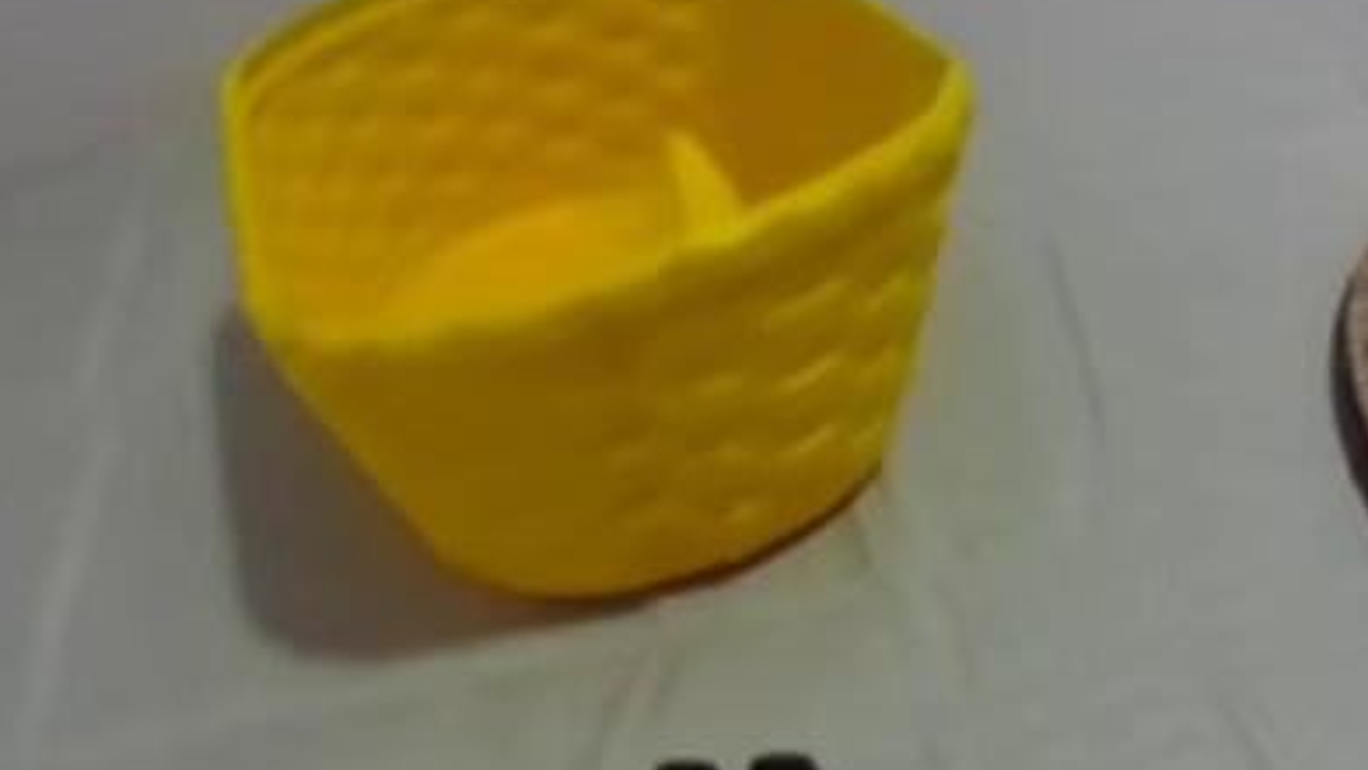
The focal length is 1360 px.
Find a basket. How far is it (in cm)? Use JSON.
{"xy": [596, 141], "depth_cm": 49.5}
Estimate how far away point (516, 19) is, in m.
0.455
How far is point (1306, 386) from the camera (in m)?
0.395
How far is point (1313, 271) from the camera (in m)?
0.435
